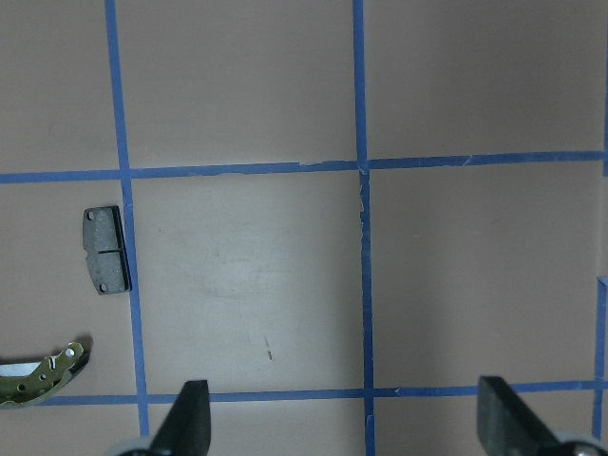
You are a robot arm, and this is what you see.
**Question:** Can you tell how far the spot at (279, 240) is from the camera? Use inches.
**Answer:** about 17.8 inches

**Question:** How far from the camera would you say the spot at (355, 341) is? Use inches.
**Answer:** about 18.2 inches

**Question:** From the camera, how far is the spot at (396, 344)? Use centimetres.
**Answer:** about 46.2 centimetres

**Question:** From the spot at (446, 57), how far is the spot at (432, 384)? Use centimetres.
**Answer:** about 33.4 centimetres

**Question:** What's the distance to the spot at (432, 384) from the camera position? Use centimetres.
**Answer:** about 46.6 centimetres

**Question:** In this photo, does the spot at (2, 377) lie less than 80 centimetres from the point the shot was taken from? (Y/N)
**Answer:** Y

